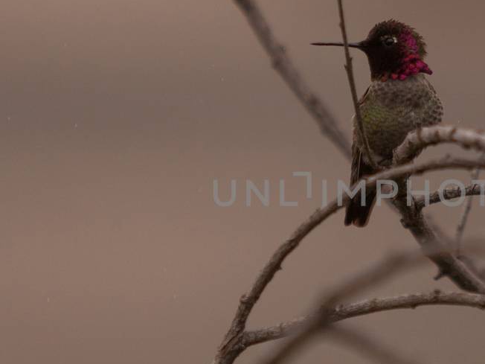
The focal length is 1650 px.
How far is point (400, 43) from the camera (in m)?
0.72
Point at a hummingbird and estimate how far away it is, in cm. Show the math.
Pixel: (390, 103)
Opposite edges: (361, 225), (406, 25)
Span in the image = √((406 - 361)² + (225 - 25)²) = 205 px
Actual span ≈ 9.0 cm
Depth = focal length · actual span / span in the image = 1650 · 9.0 / 205 = 72.4 cm
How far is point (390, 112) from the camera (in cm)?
72.7
